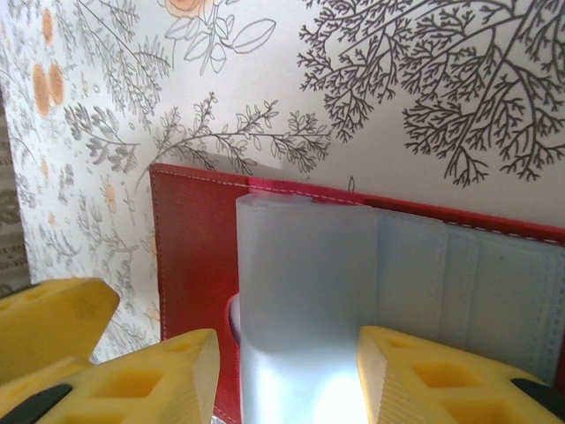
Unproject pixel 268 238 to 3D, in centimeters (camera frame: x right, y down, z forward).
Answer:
(-0.4, 0.7, 9.5)

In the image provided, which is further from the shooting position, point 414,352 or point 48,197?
point 48,197

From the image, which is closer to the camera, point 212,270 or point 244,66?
point 244,66

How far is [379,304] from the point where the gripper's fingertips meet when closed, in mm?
26

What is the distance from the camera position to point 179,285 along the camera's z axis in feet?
0.514

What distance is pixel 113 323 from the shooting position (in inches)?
9.77

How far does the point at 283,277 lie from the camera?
94mm

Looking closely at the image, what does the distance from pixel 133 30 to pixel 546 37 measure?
6.45 inches

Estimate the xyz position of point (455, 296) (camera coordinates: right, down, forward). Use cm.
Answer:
(3.9, 2.0, 7.9)

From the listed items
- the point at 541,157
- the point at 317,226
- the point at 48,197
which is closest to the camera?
the point at 541,157

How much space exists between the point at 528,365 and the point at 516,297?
0.015 metres

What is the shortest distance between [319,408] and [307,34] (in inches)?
4.23

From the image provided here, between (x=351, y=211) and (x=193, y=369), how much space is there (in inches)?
2.00

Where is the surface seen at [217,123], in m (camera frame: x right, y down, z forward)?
(-0.026, -0.034, 0.131)

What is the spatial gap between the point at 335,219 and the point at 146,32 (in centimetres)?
13.1

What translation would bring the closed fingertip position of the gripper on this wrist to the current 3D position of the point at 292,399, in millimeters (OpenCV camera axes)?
(1, 20, 8)

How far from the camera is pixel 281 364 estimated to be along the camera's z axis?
0.327 ft

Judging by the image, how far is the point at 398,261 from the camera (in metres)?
0.085

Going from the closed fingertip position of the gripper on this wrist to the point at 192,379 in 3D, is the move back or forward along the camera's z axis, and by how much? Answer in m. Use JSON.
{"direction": "back", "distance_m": 0.025}

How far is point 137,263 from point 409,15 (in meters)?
0.185

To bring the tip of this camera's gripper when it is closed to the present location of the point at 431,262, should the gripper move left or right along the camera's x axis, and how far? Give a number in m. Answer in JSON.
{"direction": "right", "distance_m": 0.033}

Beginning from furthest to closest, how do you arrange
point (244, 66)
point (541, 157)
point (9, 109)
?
point (9, 109)
point (244, 66)
point (541, 157)

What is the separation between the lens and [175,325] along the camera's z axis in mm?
167

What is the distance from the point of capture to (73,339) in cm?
14.2

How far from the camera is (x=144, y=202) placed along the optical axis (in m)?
0.183

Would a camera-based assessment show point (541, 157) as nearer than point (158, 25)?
Yes

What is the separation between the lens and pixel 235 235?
0.124 metres
